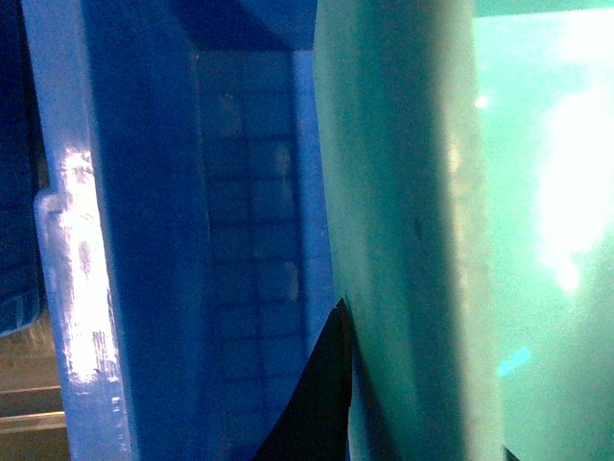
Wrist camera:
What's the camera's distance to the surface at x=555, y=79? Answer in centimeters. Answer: 14.5 centimeters
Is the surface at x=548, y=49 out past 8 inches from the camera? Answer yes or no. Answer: No
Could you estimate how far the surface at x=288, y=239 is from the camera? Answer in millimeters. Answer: 277 millimeters
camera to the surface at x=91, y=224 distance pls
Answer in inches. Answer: 4.5 inches
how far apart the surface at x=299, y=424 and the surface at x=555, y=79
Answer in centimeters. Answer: 15.3 centimeters
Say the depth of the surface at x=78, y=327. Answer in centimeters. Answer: 11.4 centimeters
